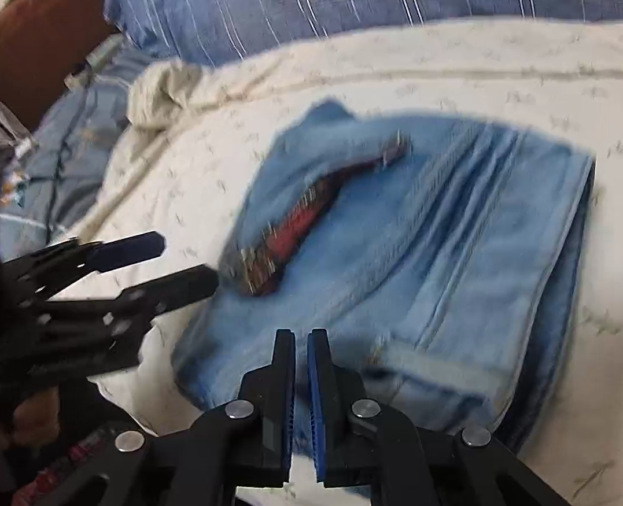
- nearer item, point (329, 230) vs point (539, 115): Point (329, 230).
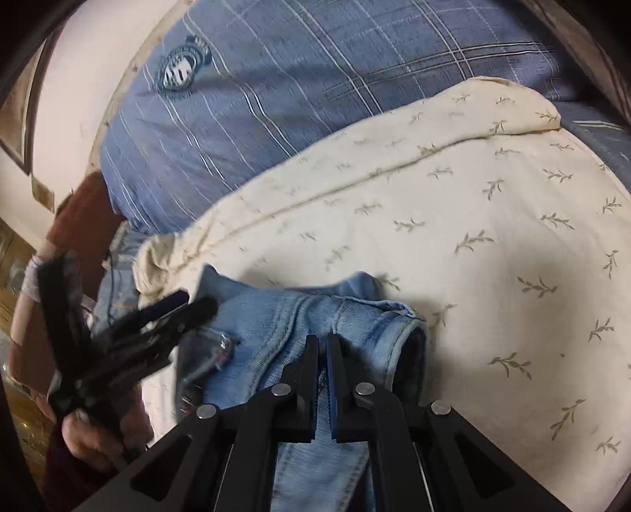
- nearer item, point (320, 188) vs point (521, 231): Point (521, 231).
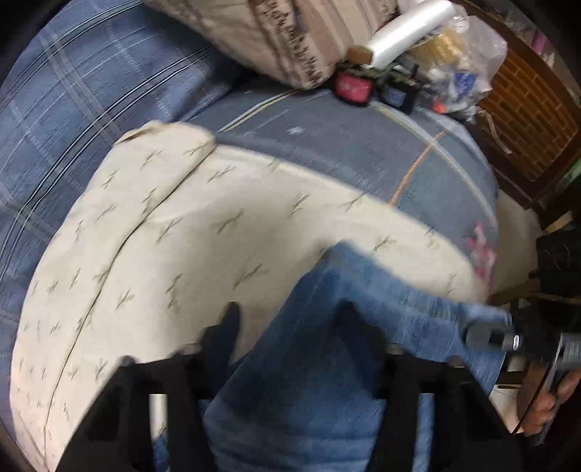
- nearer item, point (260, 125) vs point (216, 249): Point (216, 249).
